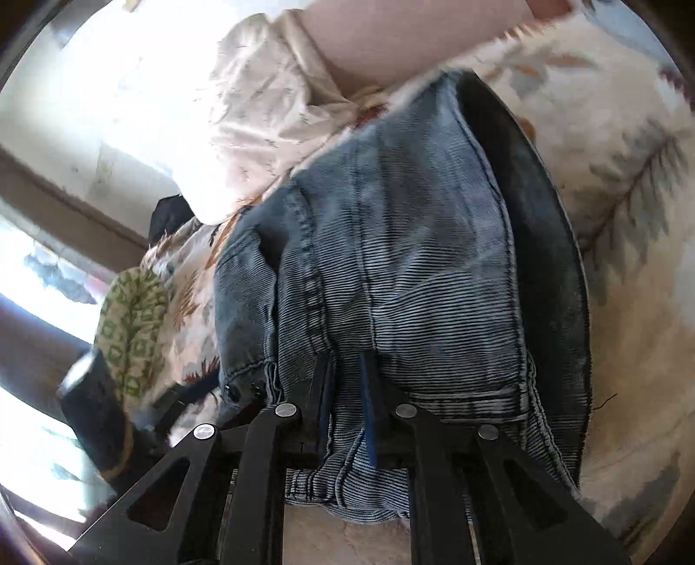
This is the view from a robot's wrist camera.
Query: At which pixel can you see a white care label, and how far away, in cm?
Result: No white care label visible.
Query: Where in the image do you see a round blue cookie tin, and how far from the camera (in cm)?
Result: Not in frame.
Query: I'm checking: the green patterned cloth further than 100 cm from the camera? (Y/N)
Result: N.
